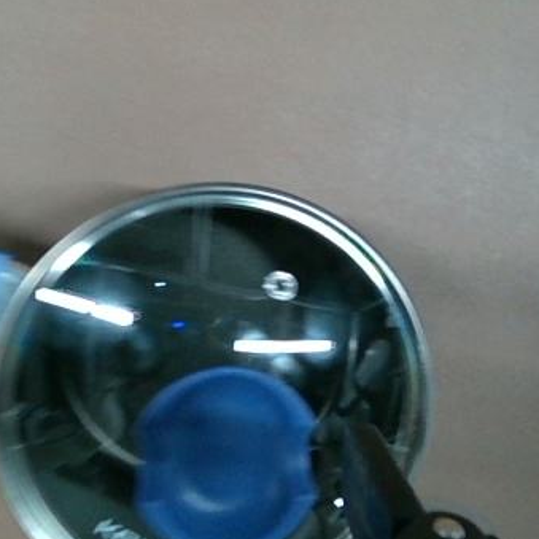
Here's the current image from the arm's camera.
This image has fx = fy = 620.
Q1. Moving forward 18 cm along where it's aimed, does the hand stay short of the lid at pixel (209, 318)? Reply YES or NO.
A1. NO.

Q2. Within 1 cm, is the end effector aimed at the lid at pixel (209, 318)? Reply YES or NO.
A2. NO.

